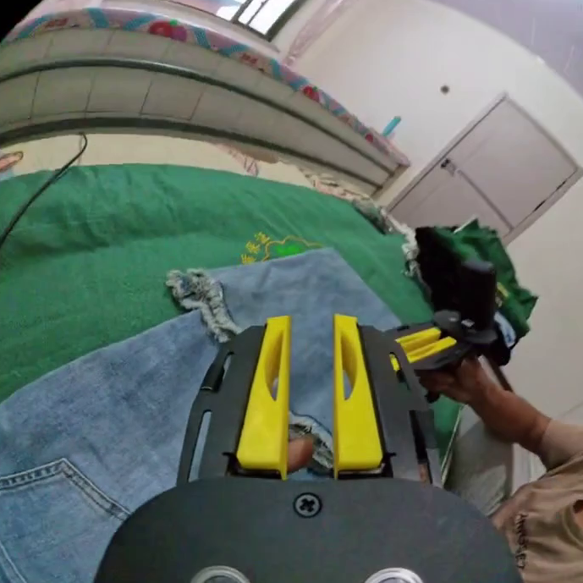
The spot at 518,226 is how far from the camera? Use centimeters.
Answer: 209.0 cm
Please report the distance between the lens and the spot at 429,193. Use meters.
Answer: 2.695 m
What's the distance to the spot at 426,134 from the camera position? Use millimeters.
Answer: 2501 mm
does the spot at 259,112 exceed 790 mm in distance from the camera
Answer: yes
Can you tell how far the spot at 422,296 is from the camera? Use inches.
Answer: 33.2 in
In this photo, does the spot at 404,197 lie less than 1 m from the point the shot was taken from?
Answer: no
